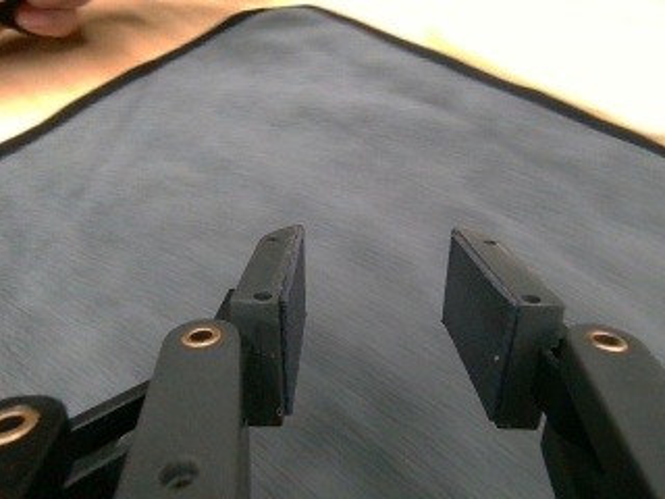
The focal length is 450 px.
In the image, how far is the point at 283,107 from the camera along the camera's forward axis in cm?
24.1

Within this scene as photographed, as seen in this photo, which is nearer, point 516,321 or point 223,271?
point 516,321

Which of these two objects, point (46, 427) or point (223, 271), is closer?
point (46, 427)

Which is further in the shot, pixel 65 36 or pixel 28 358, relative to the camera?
pixel 65 36

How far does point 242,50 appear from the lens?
0.898 feet

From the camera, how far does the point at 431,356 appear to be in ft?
0.514

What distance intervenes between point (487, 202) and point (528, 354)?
0.140 metres

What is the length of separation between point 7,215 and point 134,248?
6.1 cm

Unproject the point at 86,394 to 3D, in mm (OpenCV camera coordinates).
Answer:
(-81, 47, 149)

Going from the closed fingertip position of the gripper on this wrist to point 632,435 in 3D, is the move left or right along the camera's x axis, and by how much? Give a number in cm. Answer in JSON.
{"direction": "right", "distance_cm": 2.3}

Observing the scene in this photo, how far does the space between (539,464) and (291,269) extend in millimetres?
105

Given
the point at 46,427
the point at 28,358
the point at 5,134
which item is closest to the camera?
the point at 46,427

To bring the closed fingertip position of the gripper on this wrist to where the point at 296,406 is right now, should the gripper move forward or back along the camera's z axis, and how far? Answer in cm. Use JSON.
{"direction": "forward", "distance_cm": 3.2}

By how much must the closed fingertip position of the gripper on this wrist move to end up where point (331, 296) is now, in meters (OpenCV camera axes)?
(-0.011, 0.011, 0.058)

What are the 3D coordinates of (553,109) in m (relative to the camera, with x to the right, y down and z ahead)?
(0.123, -0.078, 0.247)

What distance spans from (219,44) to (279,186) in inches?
5.11

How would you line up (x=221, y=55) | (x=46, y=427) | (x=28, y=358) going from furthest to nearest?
(x=221, y=55) → (x=28, y=358) → (x=46, y=427)

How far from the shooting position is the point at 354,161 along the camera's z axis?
21.7cm

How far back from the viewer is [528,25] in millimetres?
308

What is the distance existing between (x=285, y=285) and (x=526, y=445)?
10.6 centimetres

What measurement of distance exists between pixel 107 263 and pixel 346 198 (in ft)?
0.334

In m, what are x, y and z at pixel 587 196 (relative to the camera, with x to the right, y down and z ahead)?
(0.119, -0.025, 0.208)

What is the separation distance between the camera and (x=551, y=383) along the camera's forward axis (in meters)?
0.069

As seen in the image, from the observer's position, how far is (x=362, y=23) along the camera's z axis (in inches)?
11.82

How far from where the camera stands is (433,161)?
21.9 cm

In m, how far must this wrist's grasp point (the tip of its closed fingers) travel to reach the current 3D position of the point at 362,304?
0.058

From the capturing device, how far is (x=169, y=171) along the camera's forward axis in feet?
0.689
